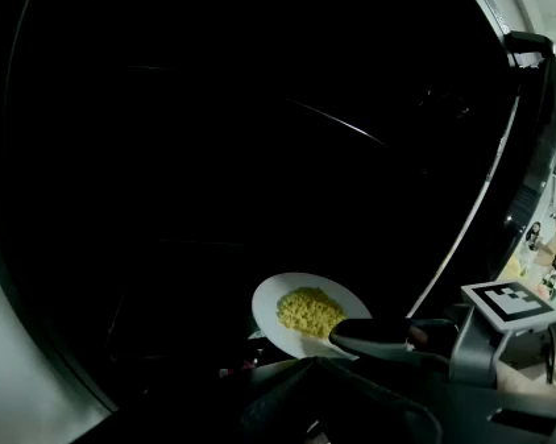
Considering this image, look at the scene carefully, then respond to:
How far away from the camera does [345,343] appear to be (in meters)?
0.148

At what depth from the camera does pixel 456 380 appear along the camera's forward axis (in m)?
0.064

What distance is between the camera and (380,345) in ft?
0.407

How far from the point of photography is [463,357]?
65 mm

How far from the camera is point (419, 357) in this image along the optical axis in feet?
0.326

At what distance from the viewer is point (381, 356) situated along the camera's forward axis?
0.122 metres
